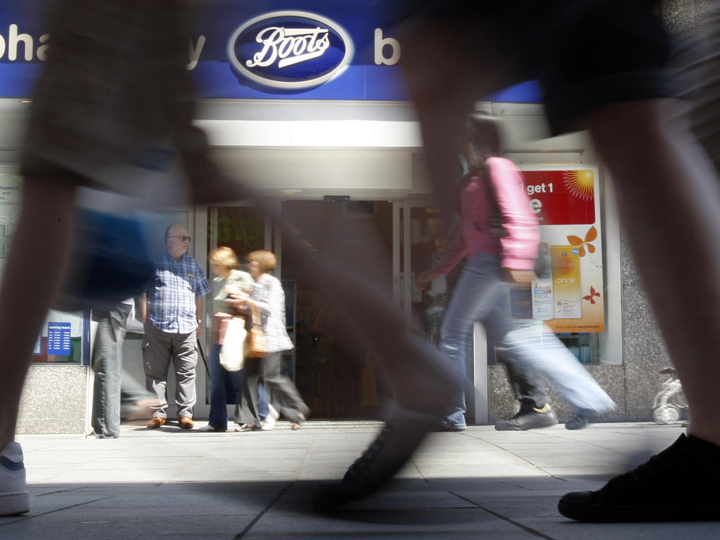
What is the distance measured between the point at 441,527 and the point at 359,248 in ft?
1.69

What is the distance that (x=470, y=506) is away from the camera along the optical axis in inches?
56.2

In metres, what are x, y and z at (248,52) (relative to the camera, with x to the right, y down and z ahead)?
(-0.99, -1.93, 6.70)

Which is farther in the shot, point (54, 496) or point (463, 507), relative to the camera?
point (54, 496)

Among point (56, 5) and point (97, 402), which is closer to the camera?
point (56, 5)

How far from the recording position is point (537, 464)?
295 centimetres

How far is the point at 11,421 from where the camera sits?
133 cm

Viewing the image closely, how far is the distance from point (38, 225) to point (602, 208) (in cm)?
651

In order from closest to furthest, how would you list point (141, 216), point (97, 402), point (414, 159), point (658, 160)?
point (658, 160), point (141, 216), point (97, 402), point (414, 159)

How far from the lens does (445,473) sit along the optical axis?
2.55 m

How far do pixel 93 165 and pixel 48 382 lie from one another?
6.13m

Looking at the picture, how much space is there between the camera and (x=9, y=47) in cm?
663

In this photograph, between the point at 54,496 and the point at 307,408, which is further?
the point at 307,408

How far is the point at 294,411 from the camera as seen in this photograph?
618 centimetres

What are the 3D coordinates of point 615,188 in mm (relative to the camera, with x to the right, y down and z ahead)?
(419, -134, 1245)

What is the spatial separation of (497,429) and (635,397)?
386cm

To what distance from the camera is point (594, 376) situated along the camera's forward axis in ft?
23.6

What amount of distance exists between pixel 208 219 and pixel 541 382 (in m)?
5.07

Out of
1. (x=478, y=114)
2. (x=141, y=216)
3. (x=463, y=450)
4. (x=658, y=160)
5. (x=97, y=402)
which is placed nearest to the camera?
(x=658, y=160)

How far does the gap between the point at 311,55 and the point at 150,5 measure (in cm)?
593

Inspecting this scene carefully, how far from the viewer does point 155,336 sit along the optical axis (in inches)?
244

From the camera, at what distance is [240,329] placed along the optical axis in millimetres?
5956

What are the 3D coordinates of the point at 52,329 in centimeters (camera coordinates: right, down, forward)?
(-277, 54, 678)
